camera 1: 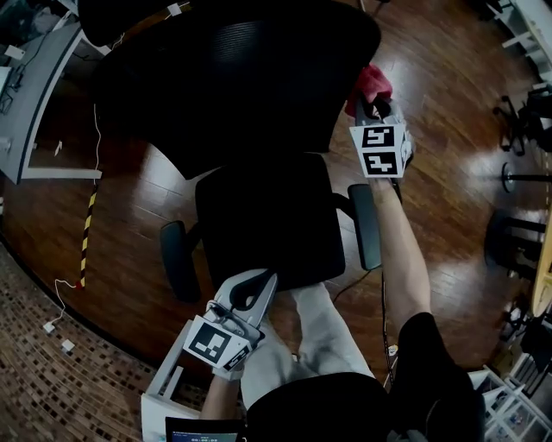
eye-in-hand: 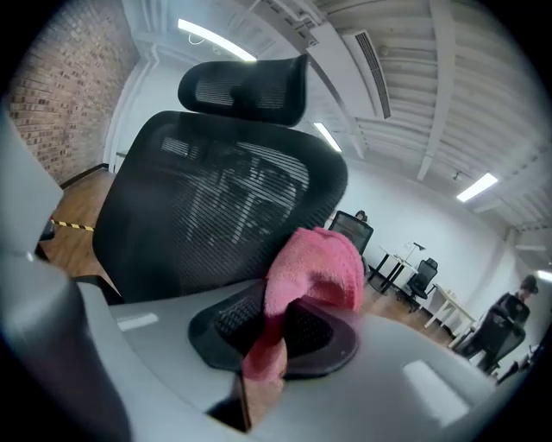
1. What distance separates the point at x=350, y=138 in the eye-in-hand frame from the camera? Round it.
~2.5 m
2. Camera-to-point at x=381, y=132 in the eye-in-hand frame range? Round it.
~1.9 m
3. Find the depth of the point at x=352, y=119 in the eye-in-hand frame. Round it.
~2.0 m
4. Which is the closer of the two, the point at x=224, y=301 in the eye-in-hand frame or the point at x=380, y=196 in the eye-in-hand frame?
The point at x=224, y=301 in the eye-in-hand frame
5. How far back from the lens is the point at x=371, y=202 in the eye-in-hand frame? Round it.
~2.9 m
